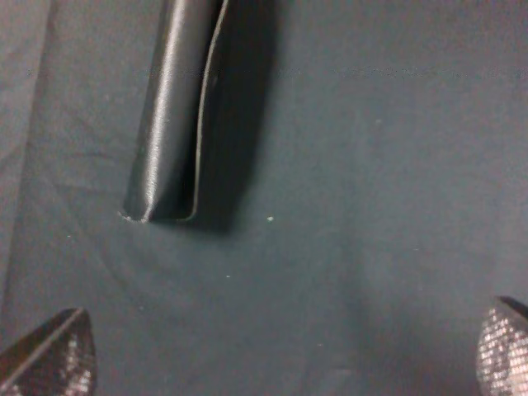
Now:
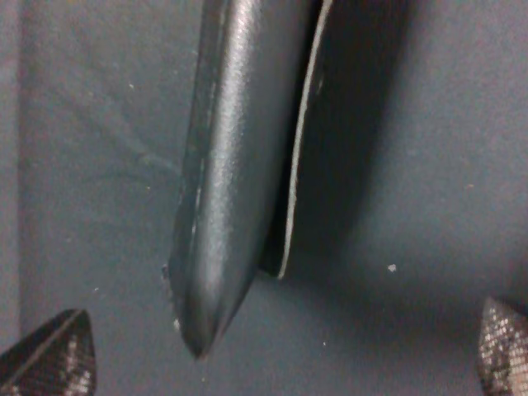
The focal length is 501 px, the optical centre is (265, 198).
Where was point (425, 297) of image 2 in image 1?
[290, 237]
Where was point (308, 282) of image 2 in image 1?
[215, 228]
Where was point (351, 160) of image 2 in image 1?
[242, 146]
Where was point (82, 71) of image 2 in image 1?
[77, 87]
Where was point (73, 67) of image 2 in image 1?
[71, 84]
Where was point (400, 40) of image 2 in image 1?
[268, 76]
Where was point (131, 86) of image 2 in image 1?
[107, 97]
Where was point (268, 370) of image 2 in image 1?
[187, 296]
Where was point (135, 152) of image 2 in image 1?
[105, 138]
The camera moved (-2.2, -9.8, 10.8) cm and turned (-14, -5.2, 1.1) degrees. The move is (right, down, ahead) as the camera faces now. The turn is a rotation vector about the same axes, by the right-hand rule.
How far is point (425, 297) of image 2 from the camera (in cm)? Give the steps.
Same point in image 1: (290, 237)
Lens distortion: small
With the camera's turn undone = (290, 237) rotated by (14, 5.2, -1.1) degrees = (336, 112)
Shift in y = 112 − 297 = -185 px
Pixels from centre = 112 − 198 = -86 px
Depth = (focal length × move down − pixels from centre × move ahead) / shift = (501 × (-9.8) − (-86) × 10.8) / (-185) = (-4909.8 − (-928.8)) / (-185) = -3981 / (-185) = 21.5 cm
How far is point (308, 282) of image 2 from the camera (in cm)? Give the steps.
Same point in image 1: (215, 228)
Lens distortion: small
With the camera's turn undone = (215, 228) rotated by (14, 5.2, -1.1) degrees = (260, 105)
Shift in y = 105 − 282 = -177 px
Pixels from centre = 105 − 198 = -93 px
Depth = (focal length × move down − pixels from centre × move ahead) / shift = (501 × (-9.8) − (-93) × 10.8) / (-177) = (-4909.8 − (-1004.4)) / (-177) = -3905.4 / (-177) = 22.1 cm
